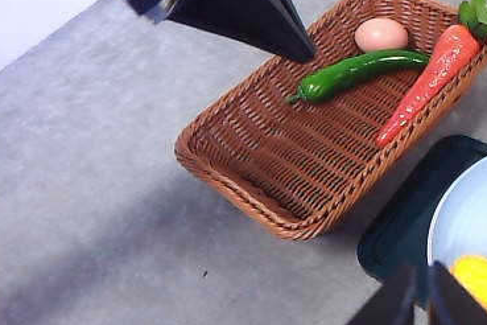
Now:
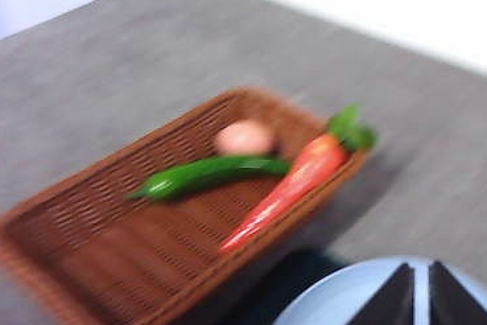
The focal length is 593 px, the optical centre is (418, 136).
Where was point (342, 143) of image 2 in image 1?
[475, 29]
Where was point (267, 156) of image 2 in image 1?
[406, 47]
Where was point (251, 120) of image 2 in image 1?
[385, 14]
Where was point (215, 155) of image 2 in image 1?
[356, 52]
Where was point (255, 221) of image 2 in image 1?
[403, 114]
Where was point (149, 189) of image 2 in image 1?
[303, 92]
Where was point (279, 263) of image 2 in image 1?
[432, 150]
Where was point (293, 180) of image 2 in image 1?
[433, 71]
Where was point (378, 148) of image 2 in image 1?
out of view
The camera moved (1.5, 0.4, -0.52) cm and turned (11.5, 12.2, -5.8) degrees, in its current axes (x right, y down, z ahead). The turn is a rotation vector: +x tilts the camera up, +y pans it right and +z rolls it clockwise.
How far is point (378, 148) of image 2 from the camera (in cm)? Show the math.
Same point in image 1: out of view, so can't triangulate
Estimated depth ≈ 70.5 cm
